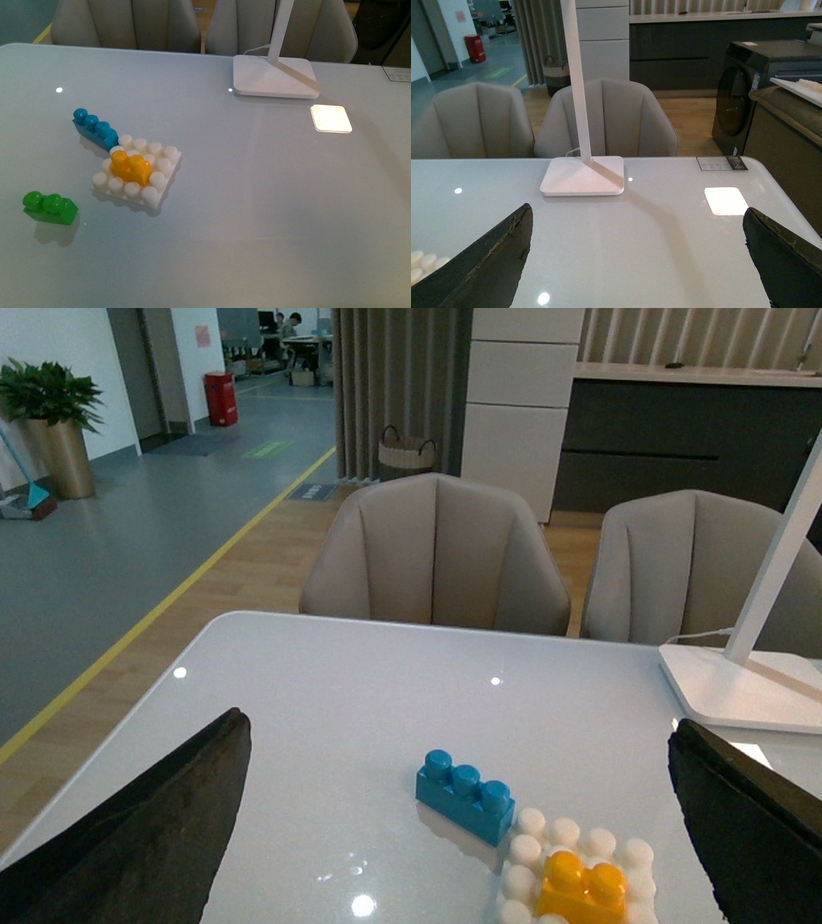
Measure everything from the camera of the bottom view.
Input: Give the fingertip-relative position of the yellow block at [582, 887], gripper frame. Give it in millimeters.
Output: right: 124, down: 302 and forward: 159
